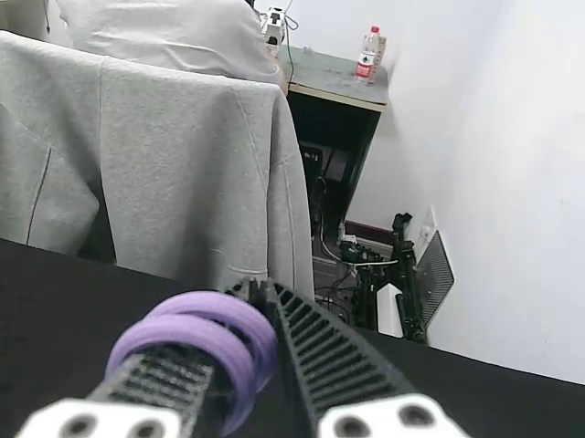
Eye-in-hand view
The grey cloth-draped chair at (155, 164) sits 624 mm from the camera.
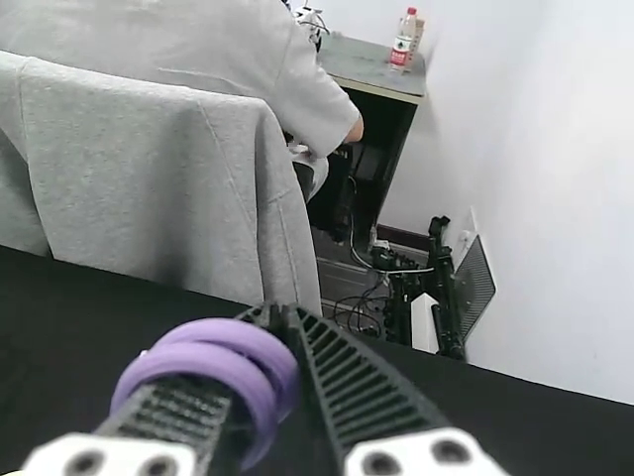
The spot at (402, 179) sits 1814 mm from the camera.
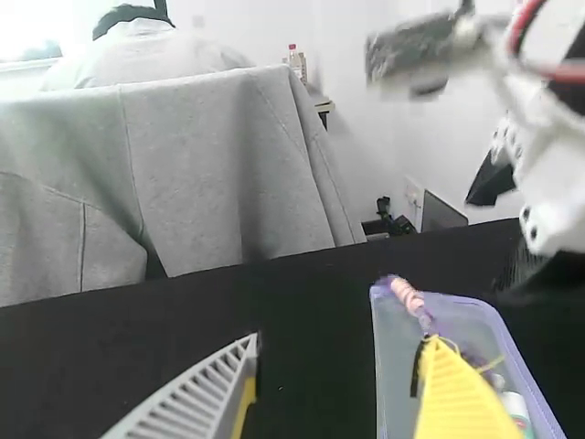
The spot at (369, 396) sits 334 mm from the camera.
